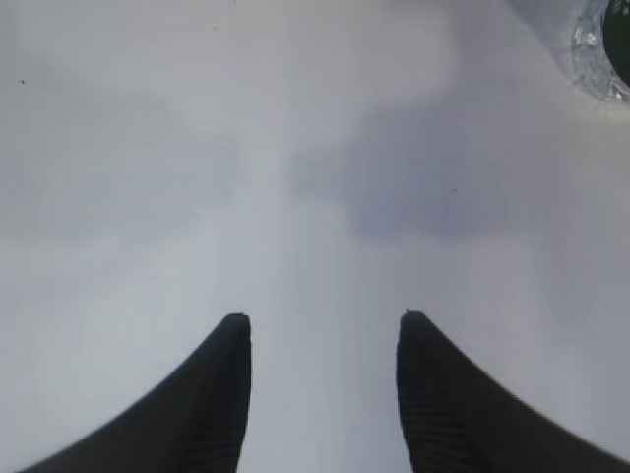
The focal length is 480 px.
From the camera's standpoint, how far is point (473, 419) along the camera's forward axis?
0.075 metres

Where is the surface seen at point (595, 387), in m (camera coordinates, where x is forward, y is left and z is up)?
(0.251, -0.143, -0.086)

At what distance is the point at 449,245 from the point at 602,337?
3.68 inches

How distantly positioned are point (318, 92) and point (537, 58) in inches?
4.33

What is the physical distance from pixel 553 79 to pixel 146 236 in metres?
0.213

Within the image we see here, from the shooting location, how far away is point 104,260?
22.9 centimetres

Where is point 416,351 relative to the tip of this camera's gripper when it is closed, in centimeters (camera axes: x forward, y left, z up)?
(-2.0, -1.9, 0.5)

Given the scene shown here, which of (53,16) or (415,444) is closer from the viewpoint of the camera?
(415,444)

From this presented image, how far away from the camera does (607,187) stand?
0.247m

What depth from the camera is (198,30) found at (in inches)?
8.96

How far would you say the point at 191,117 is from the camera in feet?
0.752

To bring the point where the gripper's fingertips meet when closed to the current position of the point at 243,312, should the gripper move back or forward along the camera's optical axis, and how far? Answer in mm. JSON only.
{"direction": "forward", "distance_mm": 115}

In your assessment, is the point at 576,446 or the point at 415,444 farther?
the point at 415,444

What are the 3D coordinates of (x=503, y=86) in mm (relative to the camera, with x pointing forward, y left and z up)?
(240, -93, 66)

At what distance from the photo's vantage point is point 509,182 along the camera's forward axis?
0.243 m

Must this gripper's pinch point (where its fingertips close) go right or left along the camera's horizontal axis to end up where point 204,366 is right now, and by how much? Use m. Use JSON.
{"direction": "left", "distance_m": 0.023}

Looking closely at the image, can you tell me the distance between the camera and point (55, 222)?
0.744ft

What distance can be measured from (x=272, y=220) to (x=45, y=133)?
0.111 meters

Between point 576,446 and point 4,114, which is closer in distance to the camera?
point 576,446

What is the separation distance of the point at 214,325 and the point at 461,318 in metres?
0.123

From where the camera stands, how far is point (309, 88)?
0.765ft

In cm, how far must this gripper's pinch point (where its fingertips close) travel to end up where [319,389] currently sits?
13.0

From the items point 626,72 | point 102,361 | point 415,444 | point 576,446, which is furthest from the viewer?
point 102,361

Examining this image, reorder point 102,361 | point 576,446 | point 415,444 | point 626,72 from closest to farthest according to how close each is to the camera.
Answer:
1. point 576,446
2. point 415,444
3. point 626,72
4. point 102,361

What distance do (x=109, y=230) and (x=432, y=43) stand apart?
0.178 metres

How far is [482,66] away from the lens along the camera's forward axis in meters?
0.239

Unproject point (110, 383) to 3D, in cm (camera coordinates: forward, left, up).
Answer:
(23.2, 9.7, -7.7)
